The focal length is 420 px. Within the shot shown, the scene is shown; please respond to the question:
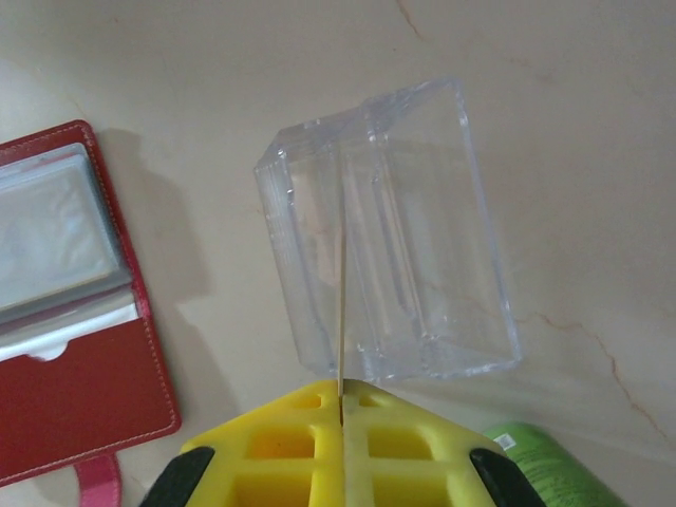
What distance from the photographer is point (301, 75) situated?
0.660 ft

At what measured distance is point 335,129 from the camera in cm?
20.1

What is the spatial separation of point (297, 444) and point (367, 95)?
0.17 metres

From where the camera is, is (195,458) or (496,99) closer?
(195,458)

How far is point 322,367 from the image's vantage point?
0.669 ft

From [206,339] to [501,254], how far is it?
151 mm

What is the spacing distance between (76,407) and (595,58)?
30.3 centimetres

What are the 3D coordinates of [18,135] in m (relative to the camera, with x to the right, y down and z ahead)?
(-0.157, -0.058, 0.203)

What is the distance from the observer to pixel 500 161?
201 millimetres

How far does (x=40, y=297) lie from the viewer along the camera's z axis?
0.19m

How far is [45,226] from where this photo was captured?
0.634 ft

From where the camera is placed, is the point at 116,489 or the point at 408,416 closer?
the point at 408,416

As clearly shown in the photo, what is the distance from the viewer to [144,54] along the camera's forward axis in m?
0.20

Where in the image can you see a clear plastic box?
(423, 243)

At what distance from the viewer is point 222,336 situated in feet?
0.67

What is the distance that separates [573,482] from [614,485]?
7.7 cm

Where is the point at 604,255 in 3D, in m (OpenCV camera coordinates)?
(0.132, 0.001, 0.201)
